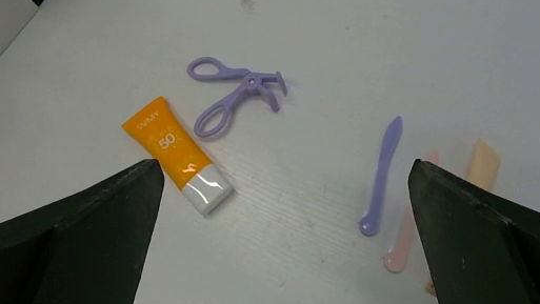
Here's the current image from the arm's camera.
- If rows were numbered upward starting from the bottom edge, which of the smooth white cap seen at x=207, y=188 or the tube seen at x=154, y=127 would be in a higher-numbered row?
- the tube
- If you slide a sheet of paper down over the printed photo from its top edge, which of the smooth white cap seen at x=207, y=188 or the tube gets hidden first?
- the tube
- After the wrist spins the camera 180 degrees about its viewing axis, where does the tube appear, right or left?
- right
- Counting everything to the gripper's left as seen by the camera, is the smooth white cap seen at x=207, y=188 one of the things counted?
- yes
